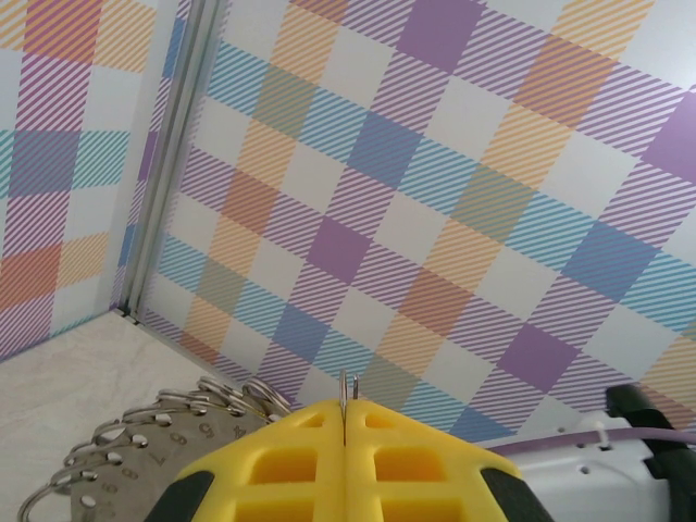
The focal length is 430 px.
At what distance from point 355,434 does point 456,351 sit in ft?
2.15

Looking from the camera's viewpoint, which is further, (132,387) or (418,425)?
(132,387)

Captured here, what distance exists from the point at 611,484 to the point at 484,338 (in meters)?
0.42

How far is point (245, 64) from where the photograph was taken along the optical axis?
0.67 meters

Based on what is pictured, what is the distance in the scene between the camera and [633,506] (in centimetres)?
25.0

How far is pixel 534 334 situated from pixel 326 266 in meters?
0.34

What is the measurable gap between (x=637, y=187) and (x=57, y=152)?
75.8cm

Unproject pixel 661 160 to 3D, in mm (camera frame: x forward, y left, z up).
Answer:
(533, -404, 129)

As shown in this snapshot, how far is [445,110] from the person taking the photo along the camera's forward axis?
595mm

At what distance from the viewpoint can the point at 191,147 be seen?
0.74 m

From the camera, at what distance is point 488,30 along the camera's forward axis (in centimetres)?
55.1

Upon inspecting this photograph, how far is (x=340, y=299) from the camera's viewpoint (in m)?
0.73

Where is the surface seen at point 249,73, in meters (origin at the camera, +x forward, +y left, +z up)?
(0.668, 0.145, 0.297)

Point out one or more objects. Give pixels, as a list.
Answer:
- numbered band (140, 445)

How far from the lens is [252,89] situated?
0.67 m

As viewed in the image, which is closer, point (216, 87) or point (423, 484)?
point (423, 484)

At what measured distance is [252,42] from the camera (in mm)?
652

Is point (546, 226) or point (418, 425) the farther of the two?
point (546, 226)
